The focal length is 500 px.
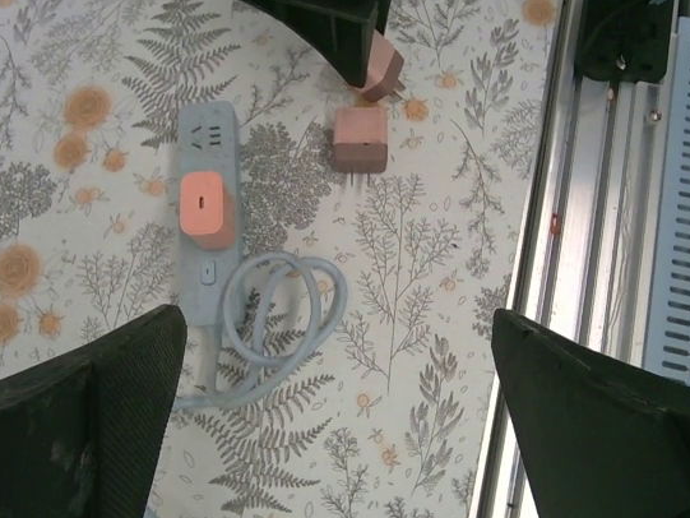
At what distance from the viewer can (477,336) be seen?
1.220 ft

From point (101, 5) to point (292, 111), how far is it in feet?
0.677

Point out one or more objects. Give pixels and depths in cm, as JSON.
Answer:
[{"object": "aluminium rail", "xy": [592, 267], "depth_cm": 38.2}, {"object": "strip", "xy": [202, 139], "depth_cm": 37.8}]

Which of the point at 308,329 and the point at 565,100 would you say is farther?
the point at 565,100

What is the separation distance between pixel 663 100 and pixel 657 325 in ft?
0.609

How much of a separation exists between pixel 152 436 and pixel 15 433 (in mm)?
55

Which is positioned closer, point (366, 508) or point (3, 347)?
point (366, 508)

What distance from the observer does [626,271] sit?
0.381 m

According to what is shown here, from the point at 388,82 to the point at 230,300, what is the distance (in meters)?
0.207

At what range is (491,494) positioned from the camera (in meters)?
0.349

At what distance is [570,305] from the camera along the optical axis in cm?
37.6

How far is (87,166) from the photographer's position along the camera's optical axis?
40.5cm

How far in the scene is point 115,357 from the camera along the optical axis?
10.3cm

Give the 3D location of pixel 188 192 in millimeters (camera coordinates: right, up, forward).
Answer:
(-101, 43, 320)

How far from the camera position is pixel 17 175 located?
40.4 centimetres

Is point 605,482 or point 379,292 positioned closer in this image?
point 605,482

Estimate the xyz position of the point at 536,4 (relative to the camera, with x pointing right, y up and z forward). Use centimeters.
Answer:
(16.5, 22.0, 43.1)

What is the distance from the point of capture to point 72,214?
1.299 feet
